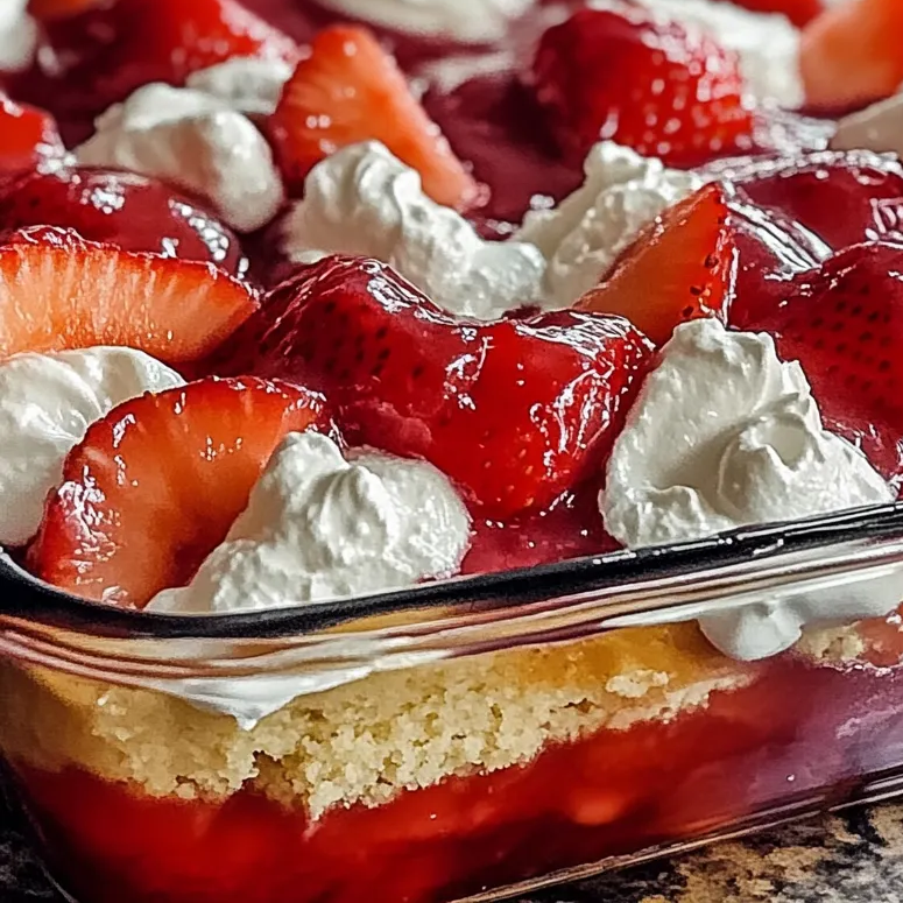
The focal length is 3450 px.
Estimate how far from the lens the whole strawberry half at column 449, row 378 is. [inches] No need to be exact. About 14 in from the camera.
Depth to the strawberry slice with white center at column 162, row 486, please. [inches] No need to be exact. The strawberry slice with white center at column 162, row 486 sits about 14 in away.
I need the actual distance from the strawberry slice with white center at column 162, row 486 to the white whipped cream swirl at column 739, row 474, not the on-screen one. [inches] No need to be exact. 2 in
